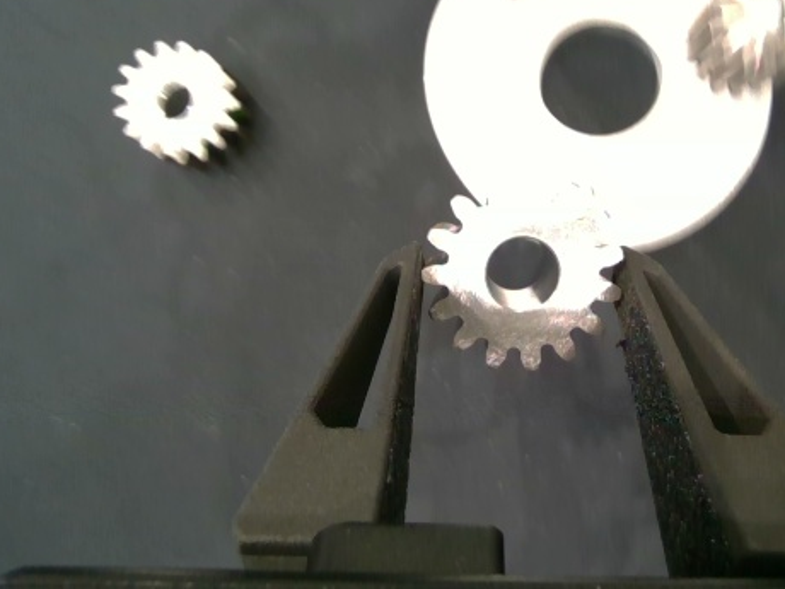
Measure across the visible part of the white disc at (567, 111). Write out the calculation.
Physical size ~ 13.5 cm
Edge pixels: (430, 111), (768, 111)
Size in the image = 768 - 430 = 338 px
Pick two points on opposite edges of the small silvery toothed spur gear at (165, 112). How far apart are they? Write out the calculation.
Physical size ~ 4.0 cm
Edge pixels: (138, 140), (216, 63)
Size in the image = sqrt((216 - 138)**2 + (140 - 63)**2) = 110 px
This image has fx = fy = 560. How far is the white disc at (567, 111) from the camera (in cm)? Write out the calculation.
Depth = focal length * physical size / size in the image = 560 * 13.5 / 338 = 22.4 cm
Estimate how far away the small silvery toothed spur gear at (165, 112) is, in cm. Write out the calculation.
Depth = focal length * physical size / size in the image = 560 * 4.0 / 110 = 20.4 cm
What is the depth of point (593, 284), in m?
0.112
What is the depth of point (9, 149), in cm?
22.5
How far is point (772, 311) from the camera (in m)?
0.227
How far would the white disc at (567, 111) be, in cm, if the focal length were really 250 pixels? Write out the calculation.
Depth = focal length * physical size / size in the image = 250 * 13.5 / 338 = 10.0 cm
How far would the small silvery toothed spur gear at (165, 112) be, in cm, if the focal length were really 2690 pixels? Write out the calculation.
Depth = focal length * physical size / size in the image = 2690 * 4.0 / 110 = 97.8 cm
